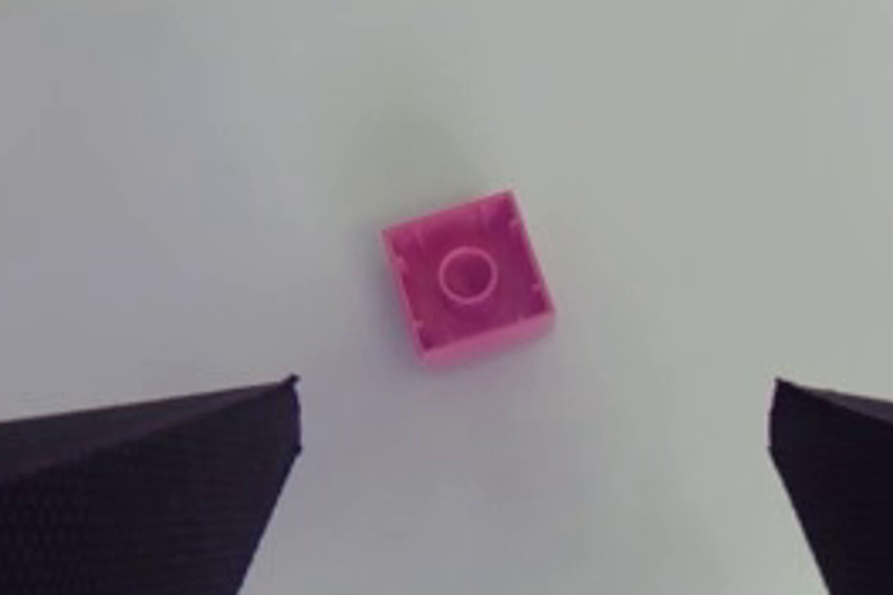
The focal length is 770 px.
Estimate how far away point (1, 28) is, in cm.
22.6
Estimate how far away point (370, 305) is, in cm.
19.1
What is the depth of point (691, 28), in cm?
22.5
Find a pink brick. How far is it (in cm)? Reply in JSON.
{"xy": [458, 248], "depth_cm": 18.0}
